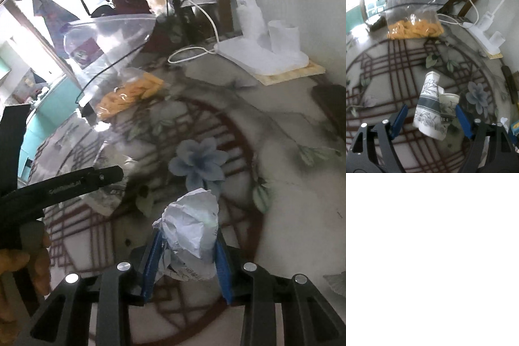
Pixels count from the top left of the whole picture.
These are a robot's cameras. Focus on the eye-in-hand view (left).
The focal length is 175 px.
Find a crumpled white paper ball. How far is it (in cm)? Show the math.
Position in the image: (193, 224)
Edges: (163, 234), (216, 234)
Apparent size = 216 - 163 = 53 px
Physical size ≈ 3.5 cm
Distance = focal length · physical size / apparent size = 175 · 3.5 / 53 = 11.6 cm
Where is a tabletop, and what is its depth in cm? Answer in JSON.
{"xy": [313, 204], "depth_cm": 13.8}
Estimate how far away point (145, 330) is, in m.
0.143
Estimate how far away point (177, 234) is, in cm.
10.8
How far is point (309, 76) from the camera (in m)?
0.198
